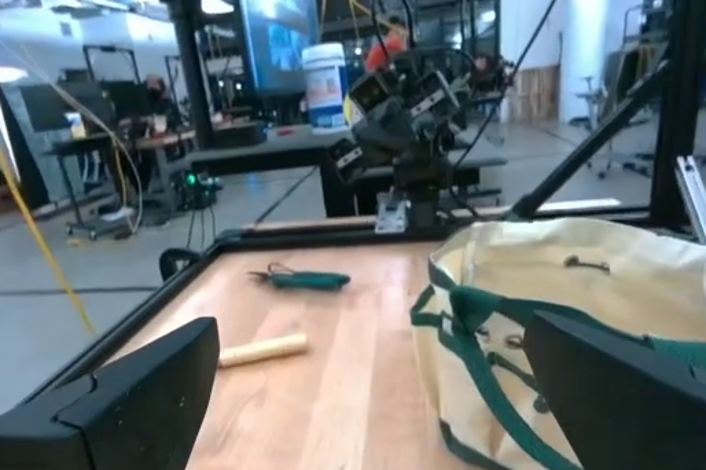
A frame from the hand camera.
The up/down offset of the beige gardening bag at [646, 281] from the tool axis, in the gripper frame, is 5.7 cm down.
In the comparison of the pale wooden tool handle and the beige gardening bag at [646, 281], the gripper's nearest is the beige gardening bag.
